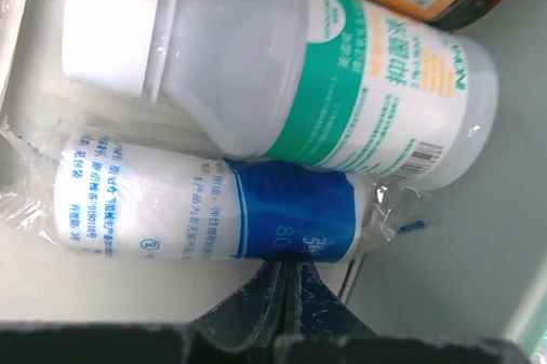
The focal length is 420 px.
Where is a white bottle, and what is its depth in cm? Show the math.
Pixel: (291, 68)
Edge pixels: (64, 23), (497, 103)
Apparent span = √((497 - 64)² + (103 - 23)²) = 440 px
Physical span ≈ 9.9 cm
Distance from the camera = focal length × physical span / apparent span = 420 × 9.9 / 440 = 9.4 cm
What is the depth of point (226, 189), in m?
0.12
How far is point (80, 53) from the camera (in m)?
0.08
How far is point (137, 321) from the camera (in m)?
0.15
